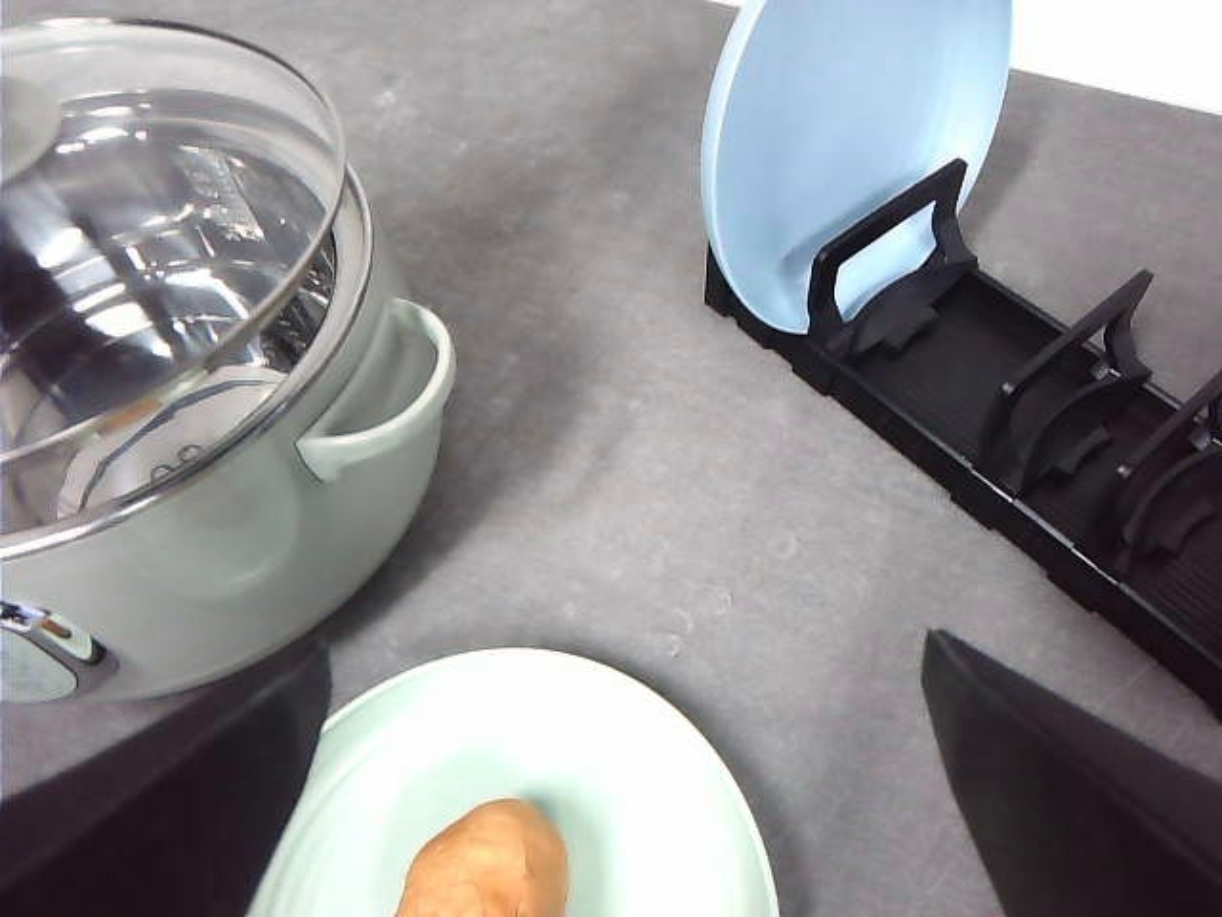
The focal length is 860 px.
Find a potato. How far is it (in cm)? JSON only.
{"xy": [499, 864], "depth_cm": 28.4}
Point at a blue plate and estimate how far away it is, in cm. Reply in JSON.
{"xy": [842, 100], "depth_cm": 41.6}
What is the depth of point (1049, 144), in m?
0.563
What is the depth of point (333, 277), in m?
0.343
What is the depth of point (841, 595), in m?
0.390
